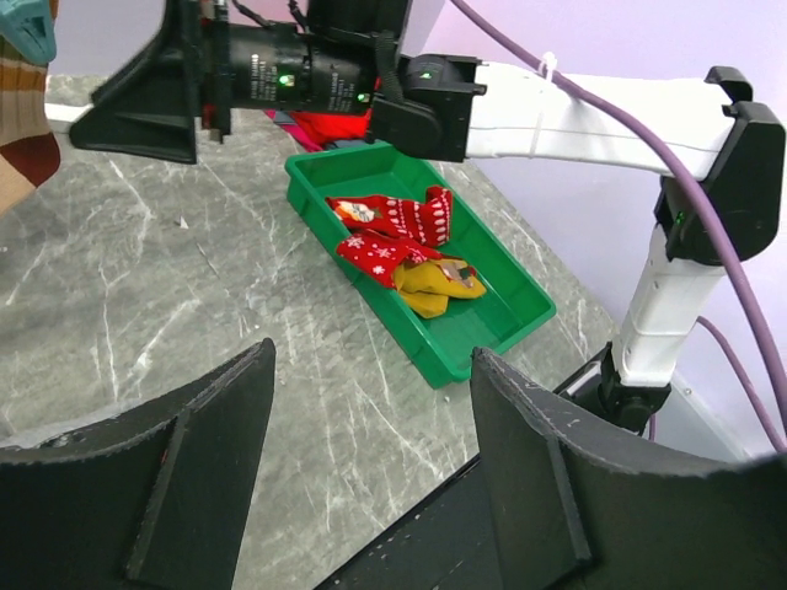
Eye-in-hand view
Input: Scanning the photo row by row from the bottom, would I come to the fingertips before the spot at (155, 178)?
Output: Yes.
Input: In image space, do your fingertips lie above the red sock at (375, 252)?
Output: No.
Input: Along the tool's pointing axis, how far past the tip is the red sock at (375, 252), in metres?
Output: Roughly 0.318m.
